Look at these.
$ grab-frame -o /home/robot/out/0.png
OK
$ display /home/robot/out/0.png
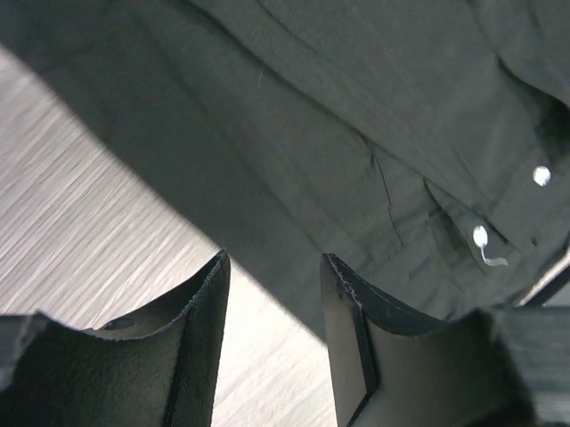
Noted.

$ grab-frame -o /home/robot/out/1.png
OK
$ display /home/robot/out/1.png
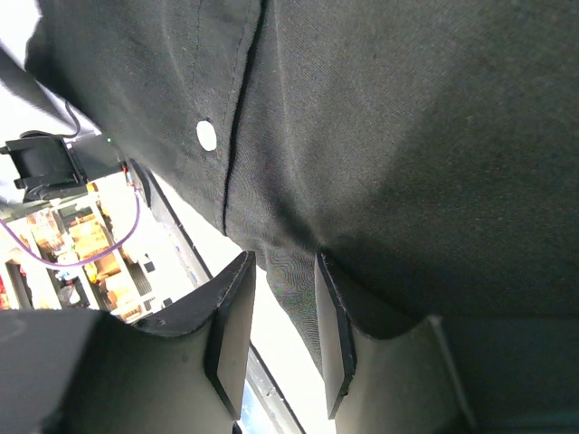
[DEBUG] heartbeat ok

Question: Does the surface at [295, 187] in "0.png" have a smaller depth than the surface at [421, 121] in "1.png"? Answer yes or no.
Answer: no

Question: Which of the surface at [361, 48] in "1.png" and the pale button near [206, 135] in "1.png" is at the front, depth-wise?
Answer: the surface at [361, 48] in "1.png"

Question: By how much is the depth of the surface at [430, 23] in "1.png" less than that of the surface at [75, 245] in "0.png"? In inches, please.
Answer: 3.9 inches

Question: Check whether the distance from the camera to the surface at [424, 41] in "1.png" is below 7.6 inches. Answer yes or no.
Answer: yes

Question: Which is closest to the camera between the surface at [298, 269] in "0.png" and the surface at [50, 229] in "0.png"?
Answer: the surface at [50, 229] in "0.png"

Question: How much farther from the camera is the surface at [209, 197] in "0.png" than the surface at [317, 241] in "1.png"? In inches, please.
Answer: 1.5 inches

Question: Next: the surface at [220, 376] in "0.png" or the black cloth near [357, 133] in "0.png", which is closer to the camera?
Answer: the black cloth near [357, 133] in "0.png"

